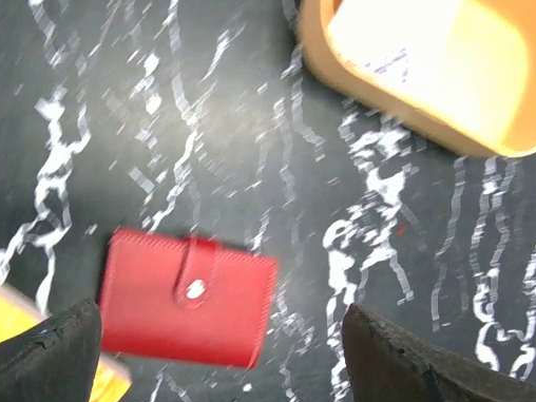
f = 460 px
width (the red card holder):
10.4 cm
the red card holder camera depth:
26.9 cm
